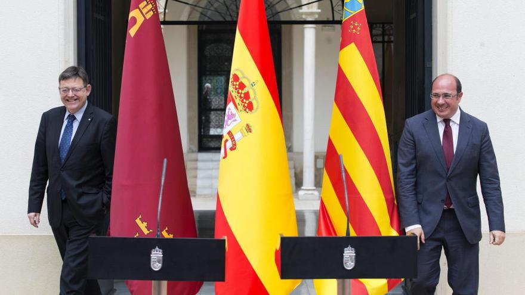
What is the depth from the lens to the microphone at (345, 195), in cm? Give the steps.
Edges: (342, 154), (348, 236)
True span across the line of sight ≈ 38.7 cm
Span in pixels = √((348 - 342)² + (236 - 154)²) = 82 px
Focal length ≈ 670 px
Depth = focal length · true span / span in pixels = 670 · 38.7 / 82 = 316.2 cm
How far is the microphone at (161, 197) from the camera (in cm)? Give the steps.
Edges: (164, 158), (157, 237)
True span across the line of sight ≈ 39.4 cm
Span in pixels = √((164 - 157)² + (237 - 158)²) = 79 px
Depth = focal length · true span / span in pixels = 670 · 39.4 / 79 = 334.2 cm
